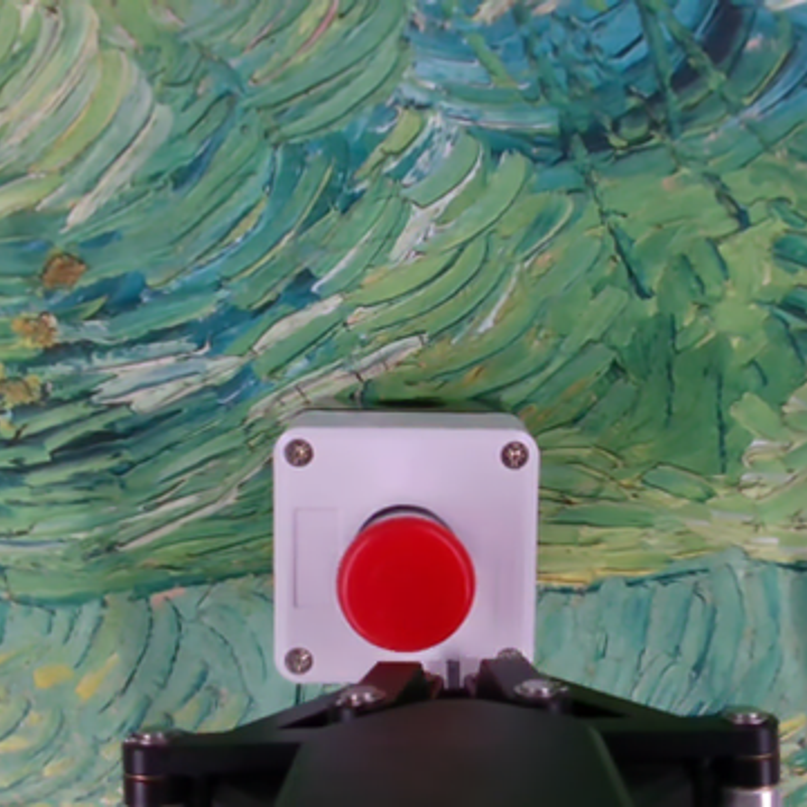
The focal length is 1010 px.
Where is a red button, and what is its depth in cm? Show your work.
Location: (406, 568)
Edges: (358, 535), (453, 630)
Apparent size = √((453 - 358)² + (630 - 535)²) = 134 px
Real size ≈ 3.4 cm
Distance = focal length · real size / apparent size = 1010 · 3.4 / 134 = 25.6 cm
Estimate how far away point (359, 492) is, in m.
0.274
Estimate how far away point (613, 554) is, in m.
0.350
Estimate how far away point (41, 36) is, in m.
0.319
